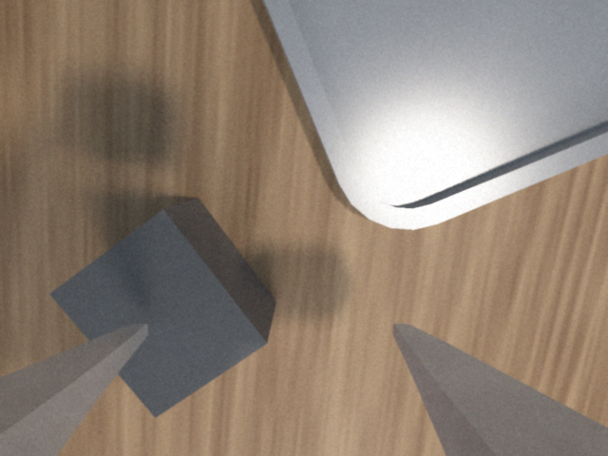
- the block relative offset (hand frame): 3.0cm left, 0.7cm up, 0.4cm forward
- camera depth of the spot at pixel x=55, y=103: 14.7cm
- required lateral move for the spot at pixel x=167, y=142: left
